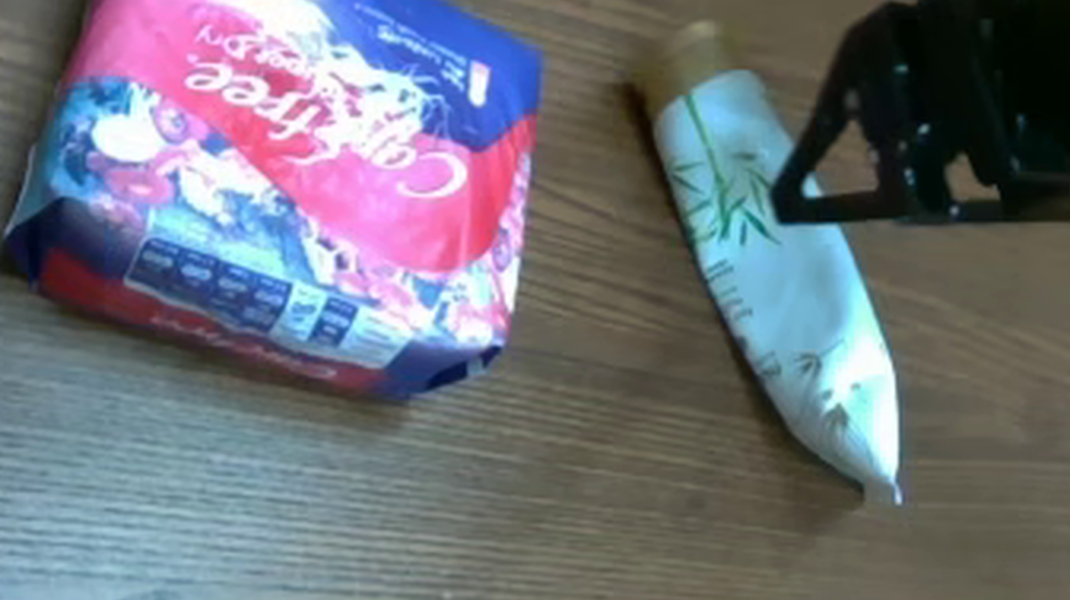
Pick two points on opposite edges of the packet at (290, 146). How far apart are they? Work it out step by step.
Physical span ≈ 12.7 cm
Opposite edges: (70, 66), (521, 231)
Span in the image = √((521 - 70)² + (231 - 66)²) = 480 px
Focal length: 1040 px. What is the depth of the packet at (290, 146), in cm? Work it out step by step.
Depth = focal length · physical span / span in the image = 1040 · 12.7 / 480 = 27.5 cm
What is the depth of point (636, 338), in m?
0.400
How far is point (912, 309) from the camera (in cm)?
51.3
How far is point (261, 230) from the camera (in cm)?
27.2
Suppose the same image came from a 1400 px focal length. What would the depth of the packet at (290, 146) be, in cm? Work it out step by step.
Depth = focal length · physical span / span in the image = 1400 · 12.7 / 480 = 37.0 cm
